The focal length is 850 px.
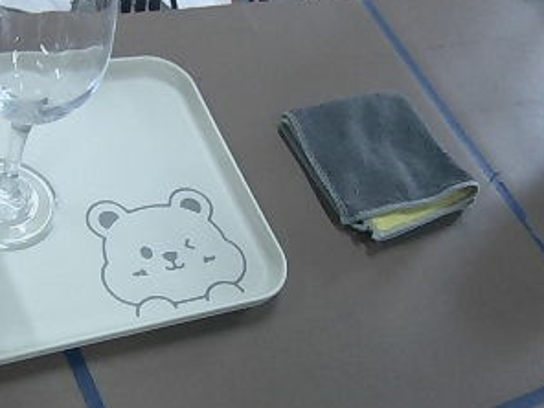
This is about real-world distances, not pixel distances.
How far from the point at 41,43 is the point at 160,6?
0.40 metres

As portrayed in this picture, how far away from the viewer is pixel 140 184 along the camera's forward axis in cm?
59.1

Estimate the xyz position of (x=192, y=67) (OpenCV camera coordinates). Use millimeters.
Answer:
(-64, -109, 686)

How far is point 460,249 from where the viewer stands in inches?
26.30

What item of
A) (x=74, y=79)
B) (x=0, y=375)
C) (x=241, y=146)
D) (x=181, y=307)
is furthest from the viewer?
(x=241, y=146)

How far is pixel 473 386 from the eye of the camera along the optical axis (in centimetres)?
58.9

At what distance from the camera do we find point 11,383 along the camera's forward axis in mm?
466

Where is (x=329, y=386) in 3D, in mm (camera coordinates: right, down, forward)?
(37, 116, 547)

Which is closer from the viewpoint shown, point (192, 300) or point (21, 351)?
point (21, 351)

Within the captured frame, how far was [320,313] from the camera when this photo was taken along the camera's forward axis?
0.58 metres

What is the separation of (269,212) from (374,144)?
0.374 feet

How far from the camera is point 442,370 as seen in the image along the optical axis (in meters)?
0.59

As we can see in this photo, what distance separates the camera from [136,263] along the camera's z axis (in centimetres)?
54.7

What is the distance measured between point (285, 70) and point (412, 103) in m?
0.12

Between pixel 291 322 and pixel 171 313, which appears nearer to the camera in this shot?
pixel 171 313

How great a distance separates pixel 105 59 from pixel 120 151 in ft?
0.54

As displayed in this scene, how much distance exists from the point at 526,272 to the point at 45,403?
1.275 feet

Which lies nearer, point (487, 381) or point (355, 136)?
point (487, 381)

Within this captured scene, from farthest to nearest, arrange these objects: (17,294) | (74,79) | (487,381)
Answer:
1. (487,381)
2. (17,294)
3. (74,79)

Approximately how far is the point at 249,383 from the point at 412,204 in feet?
0.68

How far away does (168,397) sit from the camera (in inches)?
19.60

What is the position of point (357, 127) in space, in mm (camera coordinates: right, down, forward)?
(66, -60, 689)

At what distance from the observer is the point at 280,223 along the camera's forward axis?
0.62 m
